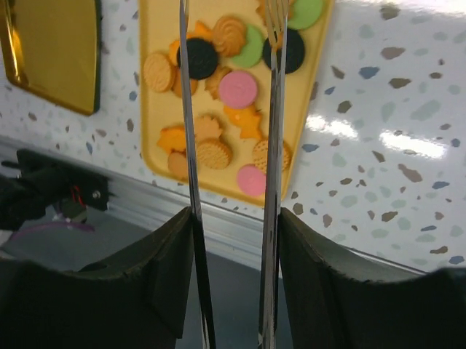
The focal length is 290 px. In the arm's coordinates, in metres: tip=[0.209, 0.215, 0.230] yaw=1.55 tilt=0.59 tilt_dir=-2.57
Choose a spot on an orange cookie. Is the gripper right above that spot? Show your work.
Orange cookie: at (159, 72)
Spot straight below the gripper: (300, 128)
Offset right in the image ≈ -0.177 m
Offset up in the image ≈ 0.059 m
Image right, in the arm's axes = (cos(yaw), sin(yaw)) = (cos(1.55), sin(1.55)) = (0.021, 1.000)
Image up, in the arm's axes = (-sin(yaw), cos(yaw)) = (-1.000, 0.021)
Move = offset right × image right + offset up × image up = -0.177 × (0.021, 1.000) + 0.059 × (-1.000, 0.021) = (-0.063, -0.176) m
Target = tip + move = (0.209, 0.215) + (-0.063, -0.176) = (0.146, 0.039) m
Length of the move = √((-0.063)² + (-0.176)²) = 0.187 m
Lined up (within 0.02 m)? 0.187 ≥ 0.02, so no
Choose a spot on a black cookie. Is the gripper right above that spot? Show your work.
Black cookie: at (202, 57)
Spot straight below the gripper: (300, 128)
Offset right in the image ≈ -0.113 m
Offset up in the image ≈ 0.076 m
Image right, in the arm's axes = (cos(yaw), sin(yaw)) = (cos(1.55), sin(1.55)) = (0.021, 1.000)
Image up, in the arm's axes = (-sin(yaw), cos(yaw)) = (-1.000, 0.021)
Move = offset right × image right + offset up × image up = -0.113 × (0.021, 1.000) + 0.076 × (-1.000, 0.021) = (-0.078, -0.111) m
Target = tip + move = (0.209, 0.215) + (-0.078, -0.111) = (0.131, 0.104) m
Length of the move = √((-0.078)² + (-0.111)²) = 0.136 m
Lined up (within 0.02 m)? 0.136 ≥ 0.02, so no
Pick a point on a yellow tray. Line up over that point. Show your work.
Yellow tray: at (161, 108)
Spot straight below the gripper: (300, 128)
Offset right in the image ≈ -0.191 m
Offset up in the image ≈ 0.011 m
Image right, in the arm's axes = (cos(yaw), sin(yaw)) = (cos(1.55), sin(1.55)) = (0.021, 1.000)
Image up, in the arm's axes = (-sin(yaw), cos(yaw)) = (-1.000, 0.021)
Move = offset right × image right + offset up × image up = -0.191 × (0.021, 1.000) + 0.011 × (-1.000, 0.021) = (-0.015, -0.191) m
Target = tip + move = (0.209, 0.215) + (-0.015, -0.191) = (0.194, 0.024) m
Length of the move = √((-0.015)² + (-0.191)²) = 0.192 m
Lined up already (within 0.02 m)? 0.192 ≥ 0.02, so no
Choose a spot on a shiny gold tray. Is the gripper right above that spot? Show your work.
Shiny gold tray: at (49, 36)
Spot straight below the gripper: (300, 128)
Offset right in the image ≈ -0.368 m
Offset up in the image ≈ 0.106 m
Image right, in the arm's axes = (cos(yaw), sin(yaw)) = (cos(1.55), sin(1.55)) = (0.021, 1.000)
Image up, in the arm's axes = (-sin(yaw), cos(yaw)) = (-1.000, 0.021)
Move = offset right × image right + offset up × image up = -0.368 × (0.021, 1.000) + 0.106 × (-1.000, 0.021) = (-0.114, -0.366) m
Target = tip + move = (0.209, 0.215) + (-0.114, -0.366) = (0.095, -0.151) m
Length of the move = √((-0.114)² + (-0.366)²) = 0.383 m
Lined up (within 0.02 m)? 0.383 ≥ 0.02, so no
